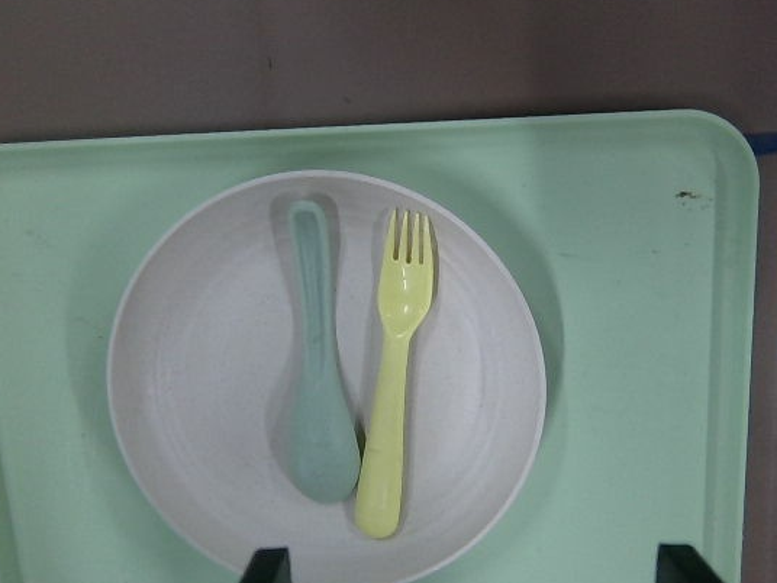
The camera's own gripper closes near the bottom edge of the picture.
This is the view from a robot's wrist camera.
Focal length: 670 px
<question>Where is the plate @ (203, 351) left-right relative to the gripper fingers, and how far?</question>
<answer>It's 4.6 inches left.</answer>
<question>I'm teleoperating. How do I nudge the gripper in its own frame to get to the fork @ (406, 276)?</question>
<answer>In the tool frame, the offset from the fingertips to the fork @ (406, 276) is 0.8 inches left, 2.6 inches up and 6.1 inches forward.</answer>
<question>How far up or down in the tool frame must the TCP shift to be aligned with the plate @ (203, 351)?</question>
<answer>In the gripper's frame, the vertical correction needed to align with the plate @ (203, 351) is 1.2 inches up.</answer>
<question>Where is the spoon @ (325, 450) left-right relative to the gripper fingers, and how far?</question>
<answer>It's 2.3 inches left.</answer>
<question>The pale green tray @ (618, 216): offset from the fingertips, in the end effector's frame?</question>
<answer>It's 3.1 inches right, 3.7 inches up and 6.4 inches forward in the gripper's frame.</answer>
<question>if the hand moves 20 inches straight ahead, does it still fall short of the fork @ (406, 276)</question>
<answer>No.</answer>
